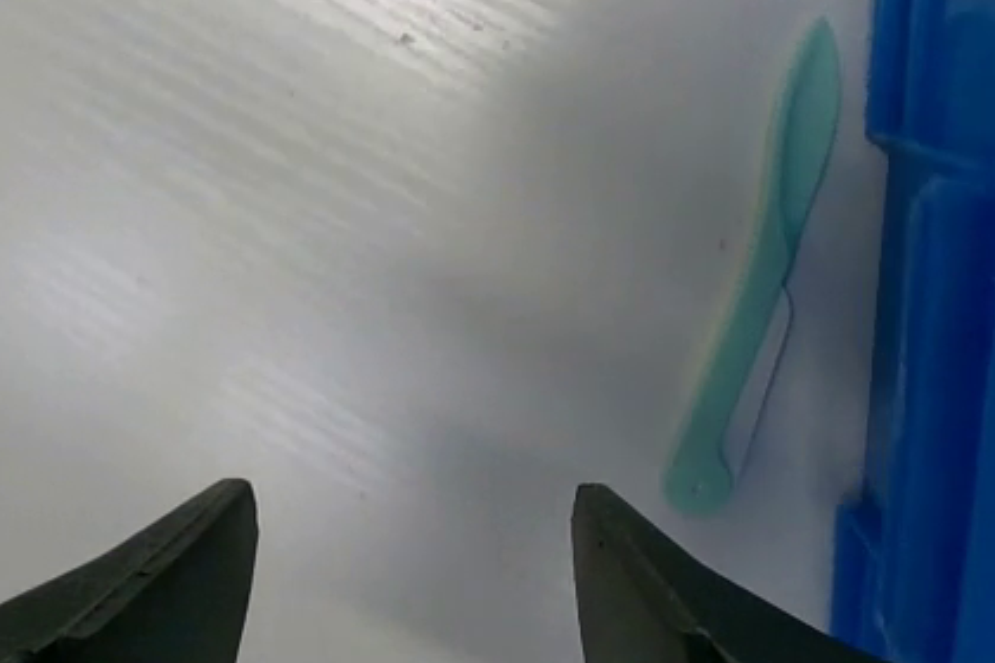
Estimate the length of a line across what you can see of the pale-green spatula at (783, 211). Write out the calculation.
True span: about 10.4 cm
Opposite edges: (695, 512), (834, 40)
Span in the image = sqrt((834 - 695)^2 + (512 - 40)^2) = 492 px
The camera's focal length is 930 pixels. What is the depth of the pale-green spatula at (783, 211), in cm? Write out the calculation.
Depth = focal length * true span / span in the image = 930 * 10.4 / 492 = 19.7 cm
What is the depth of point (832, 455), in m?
0.205
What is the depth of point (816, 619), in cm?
21.8
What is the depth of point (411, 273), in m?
0.205
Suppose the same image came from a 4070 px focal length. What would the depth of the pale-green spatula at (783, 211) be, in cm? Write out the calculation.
Depth = focal length * true span / span in the image = 4070 * 10.4 / 492 = 86.0 cm
